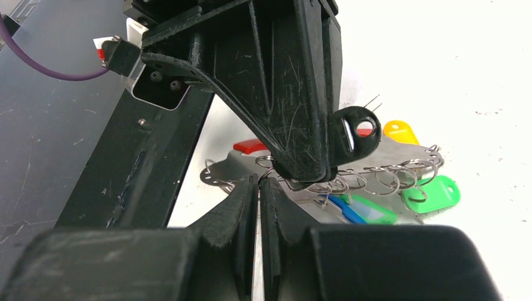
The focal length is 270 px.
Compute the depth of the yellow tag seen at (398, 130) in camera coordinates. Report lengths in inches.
8.9 inches
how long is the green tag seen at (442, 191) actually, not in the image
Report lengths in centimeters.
3.7 centimeters
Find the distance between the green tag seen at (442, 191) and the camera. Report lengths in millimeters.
197 millimeters
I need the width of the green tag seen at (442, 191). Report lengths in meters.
0.019 meters
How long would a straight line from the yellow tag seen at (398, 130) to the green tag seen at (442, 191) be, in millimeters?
59 millimeters
